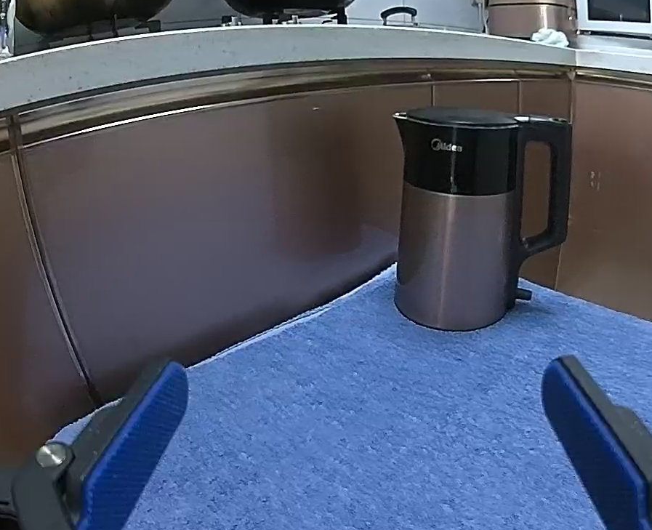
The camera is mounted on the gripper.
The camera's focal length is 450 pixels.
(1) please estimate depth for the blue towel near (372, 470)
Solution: 13.0 inches
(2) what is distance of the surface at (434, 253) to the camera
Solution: 18.7 inches
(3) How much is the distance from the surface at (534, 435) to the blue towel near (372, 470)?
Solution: 5.6 inches
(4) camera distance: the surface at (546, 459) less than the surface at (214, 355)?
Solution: yes
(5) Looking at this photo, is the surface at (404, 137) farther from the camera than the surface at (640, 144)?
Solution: no
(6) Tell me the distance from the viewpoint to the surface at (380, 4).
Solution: 46.4 inches
